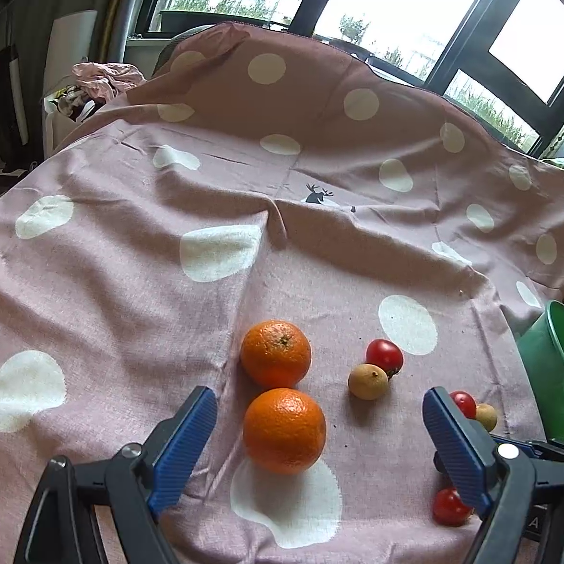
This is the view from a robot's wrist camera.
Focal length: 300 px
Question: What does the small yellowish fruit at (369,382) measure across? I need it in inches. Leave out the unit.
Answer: 1

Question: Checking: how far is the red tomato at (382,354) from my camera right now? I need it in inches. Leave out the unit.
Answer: 8

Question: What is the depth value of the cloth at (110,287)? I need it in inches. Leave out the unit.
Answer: 7

